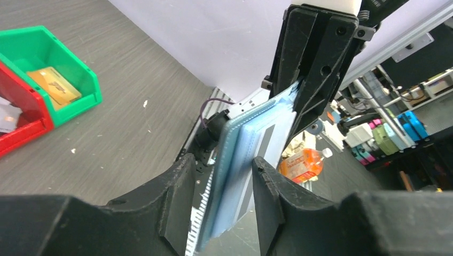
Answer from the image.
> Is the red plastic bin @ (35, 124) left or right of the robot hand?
left
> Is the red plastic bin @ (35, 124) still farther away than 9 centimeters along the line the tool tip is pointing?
Yes
